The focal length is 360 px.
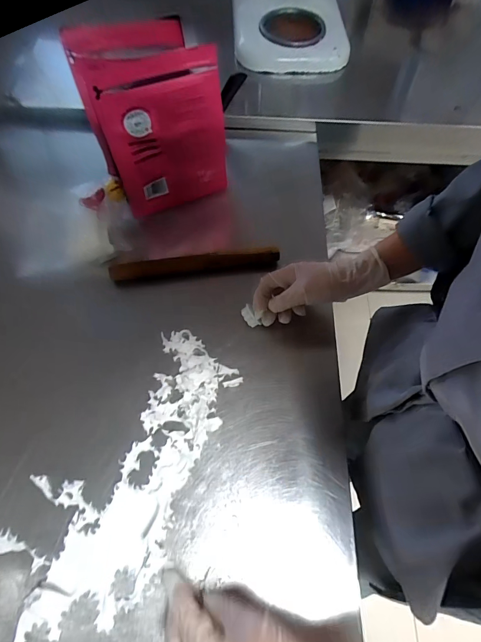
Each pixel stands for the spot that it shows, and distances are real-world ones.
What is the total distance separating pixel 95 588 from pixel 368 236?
1.046 meters

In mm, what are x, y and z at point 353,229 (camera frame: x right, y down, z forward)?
(332, -269, 1049)

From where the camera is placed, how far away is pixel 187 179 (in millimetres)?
524

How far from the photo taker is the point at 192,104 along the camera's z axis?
42.8 cm

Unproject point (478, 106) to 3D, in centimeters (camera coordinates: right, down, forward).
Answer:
(73.7, -66.3, 110.7)

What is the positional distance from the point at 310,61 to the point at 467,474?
67.9cm

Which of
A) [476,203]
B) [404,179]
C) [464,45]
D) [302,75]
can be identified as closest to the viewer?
[476,203]

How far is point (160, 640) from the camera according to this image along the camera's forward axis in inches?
12.88

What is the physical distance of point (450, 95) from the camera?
1057 millimetres

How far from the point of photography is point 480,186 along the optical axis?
1.097ft

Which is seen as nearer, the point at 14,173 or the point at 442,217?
the point at 442,217

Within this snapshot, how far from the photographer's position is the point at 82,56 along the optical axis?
42.7cm

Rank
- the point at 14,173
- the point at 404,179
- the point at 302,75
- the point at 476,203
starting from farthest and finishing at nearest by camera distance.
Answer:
1. the point at 404,179
2. the point at 14,173
3. the point at 302,75
4. the point at 476,203

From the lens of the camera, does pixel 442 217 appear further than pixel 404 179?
No

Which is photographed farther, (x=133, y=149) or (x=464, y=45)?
(x=464, y=45)

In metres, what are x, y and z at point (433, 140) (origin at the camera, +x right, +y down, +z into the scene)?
(0.353, -0.330, 0.654)

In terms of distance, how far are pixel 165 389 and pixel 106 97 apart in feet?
1.087

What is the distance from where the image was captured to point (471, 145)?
0.657 m

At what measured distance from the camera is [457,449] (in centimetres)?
28.4

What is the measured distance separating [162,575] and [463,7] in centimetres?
123.4

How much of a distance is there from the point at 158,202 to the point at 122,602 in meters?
0.484

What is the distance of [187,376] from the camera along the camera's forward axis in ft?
1.383

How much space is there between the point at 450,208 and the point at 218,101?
0.321 meters
